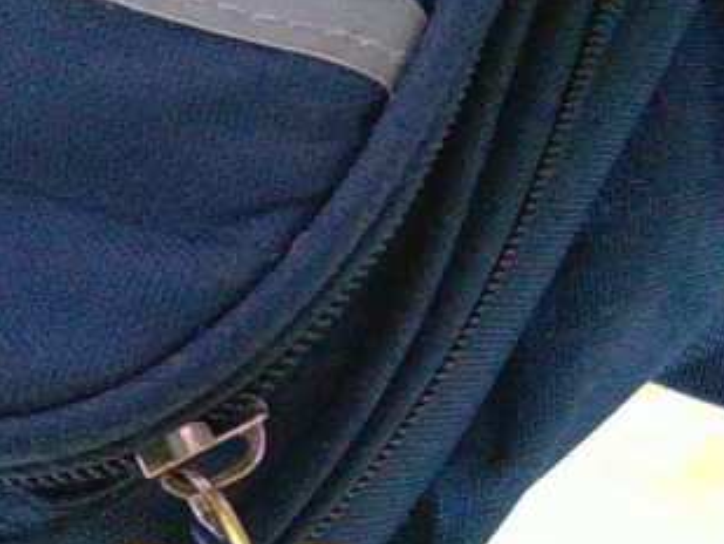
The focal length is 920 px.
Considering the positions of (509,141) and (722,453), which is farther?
(722,453)

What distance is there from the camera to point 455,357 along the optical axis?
0.344 ft

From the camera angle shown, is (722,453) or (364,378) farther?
(722,453)

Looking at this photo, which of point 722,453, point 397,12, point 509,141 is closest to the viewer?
point 397,12

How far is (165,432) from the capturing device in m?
0.080

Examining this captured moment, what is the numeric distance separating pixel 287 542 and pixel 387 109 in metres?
0.047

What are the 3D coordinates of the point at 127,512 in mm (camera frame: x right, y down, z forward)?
(-24, 24, 91)

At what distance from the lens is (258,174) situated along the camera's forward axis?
82 millimetres

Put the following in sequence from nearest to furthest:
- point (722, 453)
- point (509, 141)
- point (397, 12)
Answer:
1. point (397, 12)
2. point (509, 141)
3. point (722, 453)

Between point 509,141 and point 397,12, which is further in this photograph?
point 509,141

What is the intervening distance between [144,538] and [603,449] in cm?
13.0

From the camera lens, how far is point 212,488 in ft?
0.275

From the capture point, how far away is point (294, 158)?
8.2 cm

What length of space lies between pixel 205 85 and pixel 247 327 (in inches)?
0.86

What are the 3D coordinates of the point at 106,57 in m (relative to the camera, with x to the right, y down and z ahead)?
(-0.023, -0.019, 0.080)

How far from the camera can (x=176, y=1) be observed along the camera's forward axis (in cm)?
8.1

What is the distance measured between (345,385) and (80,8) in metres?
0.047

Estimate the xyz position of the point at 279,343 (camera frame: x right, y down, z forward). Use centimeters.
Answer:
(-0.7, 0.6, 8.2)

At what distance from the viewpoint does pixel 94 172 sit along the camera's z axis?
81 mm

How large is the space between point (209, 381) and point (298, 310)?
0.033 feet

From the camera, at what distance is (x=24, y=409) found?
7.6 centimetres

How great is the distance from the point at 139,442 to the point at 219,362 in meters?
0.010

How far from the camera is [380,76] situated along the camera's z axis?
0.275 feet
